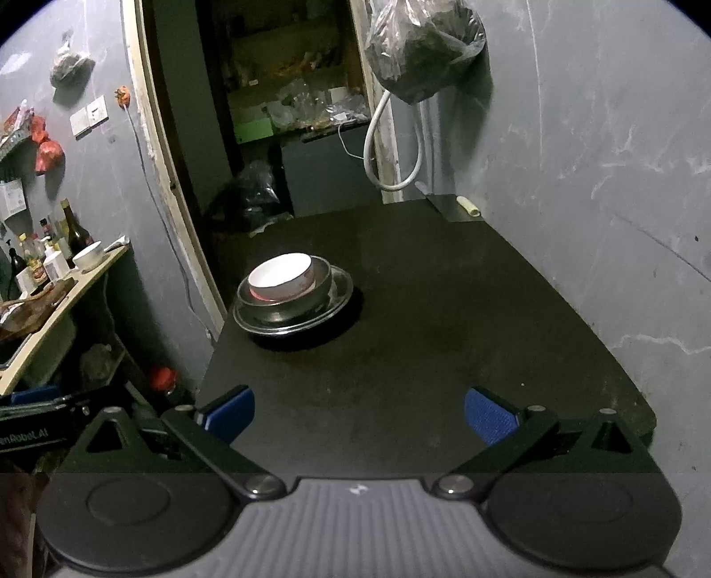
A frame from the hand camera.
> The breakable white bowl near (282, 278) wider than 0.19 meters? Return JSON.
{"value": false}
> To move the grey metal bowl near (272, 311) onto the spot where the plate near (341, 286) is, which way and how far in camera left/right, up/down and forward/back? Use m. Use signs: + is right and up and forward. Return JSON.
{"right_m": 0.082, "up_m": 0.034, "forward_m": 0.046}
